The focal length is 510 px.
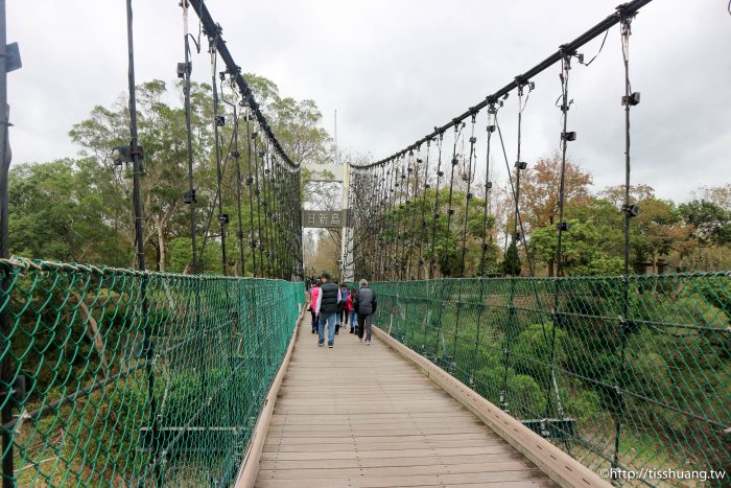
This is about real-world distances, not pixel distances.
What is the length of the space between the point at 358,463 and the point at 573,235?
659 inches

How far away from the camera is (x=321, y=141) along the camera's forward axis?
25594mm

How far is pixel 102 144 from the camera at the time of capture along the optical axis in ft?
61.0

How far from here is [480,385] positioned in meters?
4.25

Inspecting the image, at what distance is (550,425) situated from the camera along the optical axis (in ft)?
10.5

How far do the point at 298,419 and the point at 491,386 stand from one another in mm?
1542

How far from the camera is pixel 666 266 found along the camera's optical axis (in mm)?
21328

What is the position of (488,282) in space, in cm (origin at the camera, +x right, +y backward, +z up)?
(98, -405, -31)

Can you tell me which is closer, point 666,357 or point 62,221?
point 666,357

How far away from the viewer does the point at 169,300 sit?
148 centimetres

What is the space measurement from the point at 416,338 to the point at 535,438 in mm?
4104

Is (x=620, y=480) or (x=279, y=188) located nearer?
(x=620, y=480)

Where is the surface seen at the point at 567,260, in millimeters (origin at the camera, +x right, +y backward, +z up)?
(7211, -18125, -596)

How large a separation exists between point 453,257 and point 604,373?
656 inches

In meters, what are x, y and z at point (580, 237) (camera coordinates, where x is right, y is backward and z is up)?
(7.61, -18.00, 0.22)

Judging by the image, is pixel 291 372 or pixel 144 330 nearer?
pixel 144 330

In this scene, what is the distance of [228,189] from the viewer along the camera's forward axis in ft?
69.9

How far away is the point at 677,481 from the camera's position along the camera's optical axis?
2.13 meters

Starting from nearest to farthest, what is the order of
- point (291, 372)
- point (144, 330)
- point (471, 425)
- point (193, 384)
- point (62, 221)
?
point (144, 330), point (193, 384), point (471, 425), point (291, 372), point (62, 221)

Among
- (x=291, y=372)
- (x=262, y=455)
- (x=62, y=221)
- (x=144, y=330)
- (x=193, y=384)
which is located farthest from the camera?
(x=62, y=221)

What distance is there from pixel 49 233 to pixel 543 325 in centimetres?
1539

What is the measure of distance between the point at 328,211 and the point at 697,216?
54.3 ft

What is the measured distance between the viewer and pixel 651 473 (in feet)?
7.33
